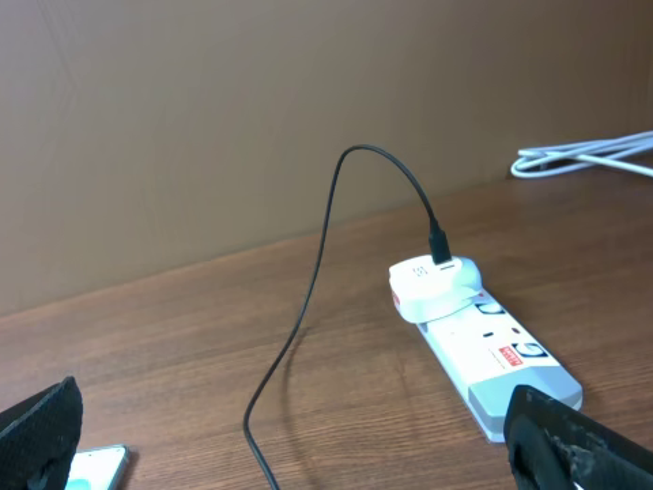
1. Find the distance between the spot at 291,208 and the spot at 297,97. I need it in mm.
Around 152mm, point to point.
2. How far away does the spot at 585,196 sit from the point where this was shot (mm)?
536mm or so.
3. In the actual world, the spot at 585,196 is how far from the spot at 427,236 (mm)?
~187mm
4. Give the depth of the spot at 427,236 relative to the camera. I need it in mm.
540mm.
5. I wonder if the spot at 370,249 is further away from the camera than the spot at 457,402. (Y/N)
Y.
6. camera to the spot at 297,97 distance pls
I need it in mm.
Roughly 560mm.
7. Can you estimate how far the spot at 196,185 is from the spot at 457,402 (mm)?
About 432mm, straight-line.
